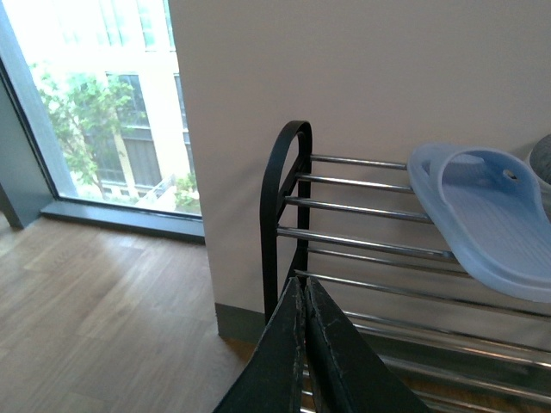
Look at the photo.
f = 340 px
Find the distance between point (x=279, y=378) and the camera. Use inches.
Around 2.5 inches.

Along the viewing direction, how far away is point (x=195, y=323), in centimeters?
Maybe 85.9 centimeters.

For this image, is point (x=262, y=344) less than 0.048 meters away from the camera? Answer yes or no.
no

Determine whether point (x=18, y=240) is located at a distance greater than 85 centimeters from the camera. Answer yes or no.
yes

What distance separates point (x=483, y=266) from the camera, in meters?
Close to 0.249 meters.

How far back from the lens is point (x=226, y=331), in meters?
0.800 meters.

